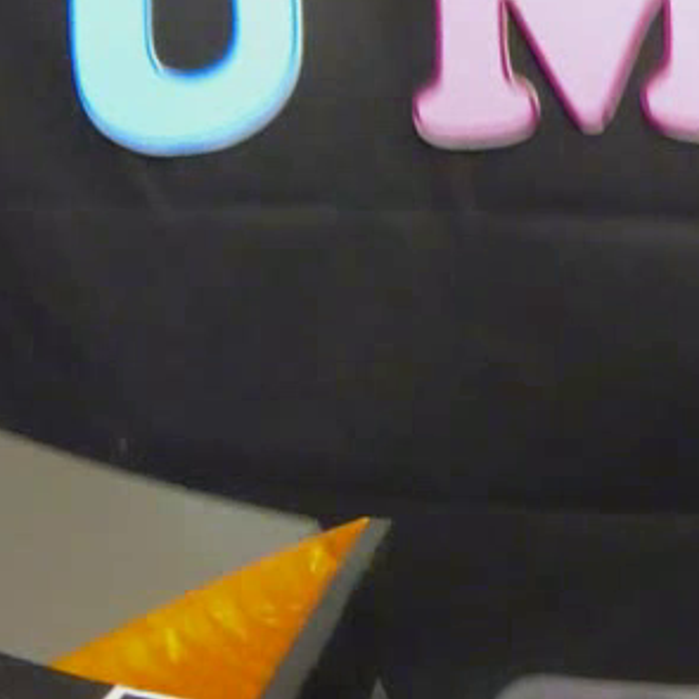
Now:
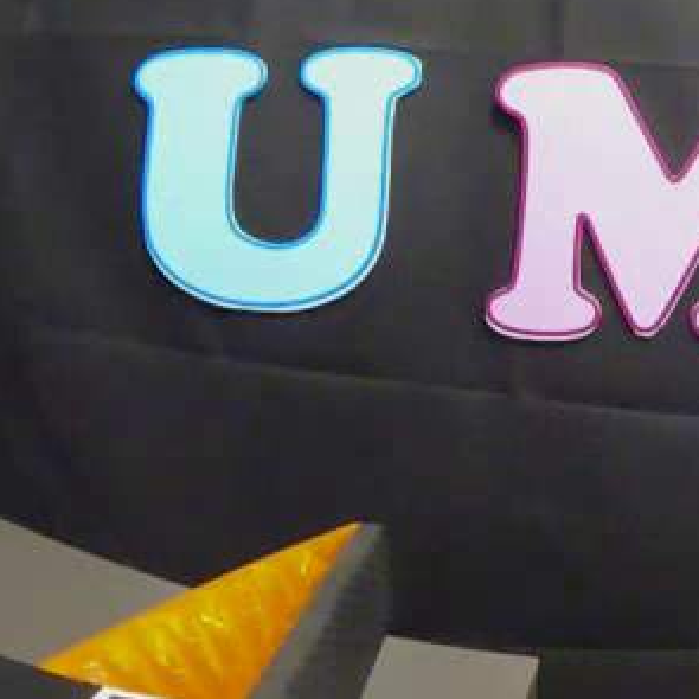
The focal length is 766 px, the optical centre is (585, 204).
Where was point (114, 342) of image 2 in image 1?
[74, 210]
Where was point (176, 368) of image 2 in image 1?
[127, 226]
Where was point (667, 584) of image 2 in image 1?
[658, 429]
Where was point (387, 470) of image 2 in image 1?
[343, 316]
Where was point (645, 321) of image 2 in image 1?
[590, 111]
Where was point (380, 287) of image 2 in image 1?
[305, 107]
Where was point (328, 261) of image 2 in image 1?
[249, 85]
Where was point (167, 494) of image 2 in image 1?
[145, 361]
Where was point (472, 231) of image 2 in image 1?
[392, 31]
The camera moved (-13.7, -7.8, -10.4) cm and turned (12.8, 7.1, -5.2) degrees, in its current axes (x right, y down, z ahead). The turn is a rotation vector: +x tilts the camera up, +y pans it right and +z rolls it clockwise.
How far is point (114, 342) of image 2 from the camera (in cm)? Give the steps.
Match in image 1: (74, 210)
Lens distortion: too large to triangulate
Estimated depth ≈ 76.6 cm
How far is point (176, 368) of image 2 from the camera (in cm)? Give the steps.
Match in image 1: (127, 226)
Lens distortion: too large to triangulate
Estimated depth ≈ 76.8 cm
